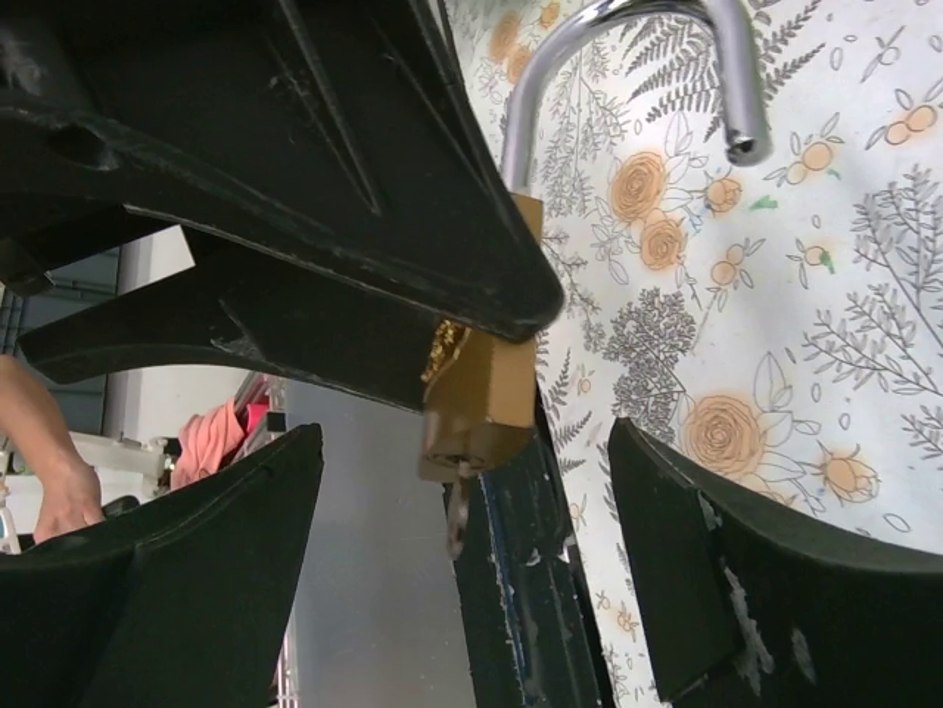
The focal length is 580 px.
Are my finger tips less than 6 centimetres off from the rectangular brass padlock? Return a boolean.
true
